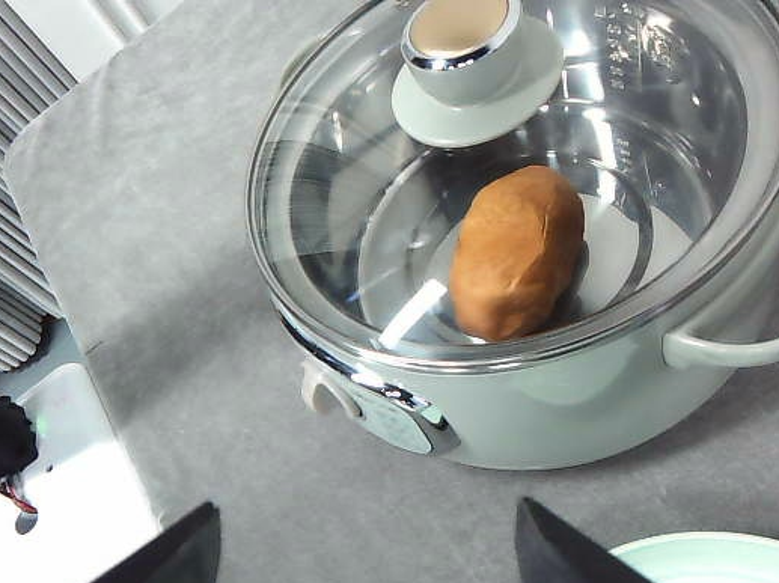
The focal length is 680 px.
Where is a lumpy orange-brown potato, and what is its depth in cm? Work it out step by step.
Position in the image: (522, 232)
Opposite edges: (460, 236), (573, 271)
Size in pixels = √((573 - 460)² + (271 - 236)²) = 118 px
Physical size ≈ 5.8 cm
Distance = focal length · physical size / size in pixels = 680 · 5.8 / 118 = 33.4 cm
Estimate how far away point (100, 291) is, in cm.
56.3
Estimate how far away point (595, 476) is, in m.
0.356
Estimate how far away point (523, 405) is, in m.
0.278
